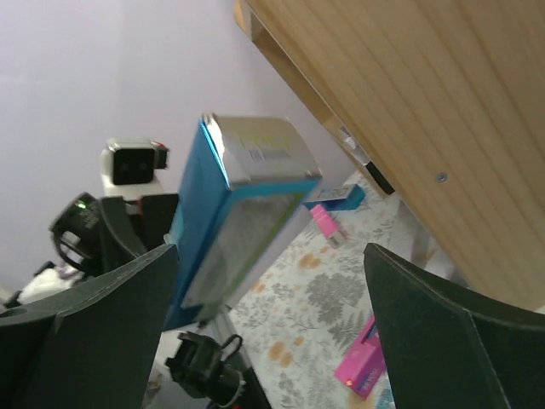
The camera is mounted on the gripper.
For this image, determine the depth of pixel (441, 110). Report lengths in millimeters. roughly 268 mm
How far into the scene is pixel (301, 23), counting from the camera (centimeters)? roughly 23.8 cm
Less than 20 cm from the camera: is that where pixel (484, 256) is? no
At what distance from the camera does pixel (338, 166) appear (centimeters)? roughly 94.8 cm
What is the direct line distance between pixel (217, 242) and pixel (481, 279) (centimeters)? roughly 30.0 cm
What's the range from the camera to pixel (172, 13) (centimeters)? roughly 75.8 cm
